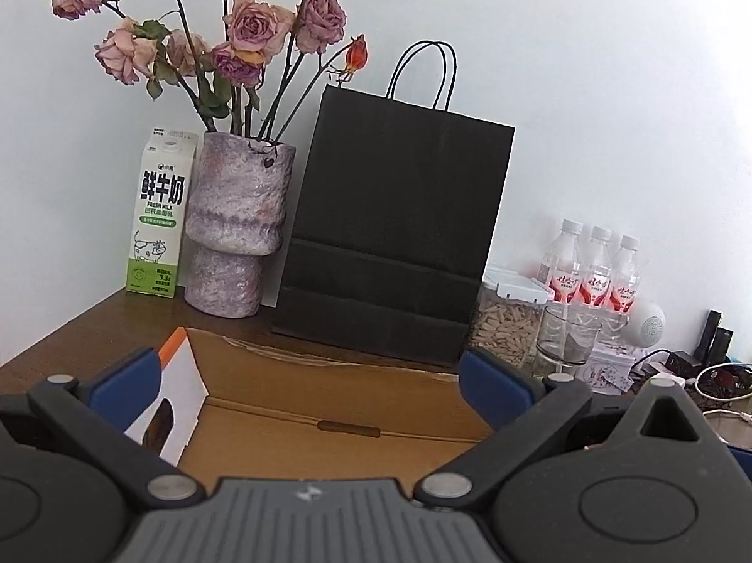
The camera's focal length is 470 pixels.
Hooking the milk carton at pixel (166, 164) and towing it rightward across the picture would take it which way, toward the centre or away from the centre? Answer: Toward the centre
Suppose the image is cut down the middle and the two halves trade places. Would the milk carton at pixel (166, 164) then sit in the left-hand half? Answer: No
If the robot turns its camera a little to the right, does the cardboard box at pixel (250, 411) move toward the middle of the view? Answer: No
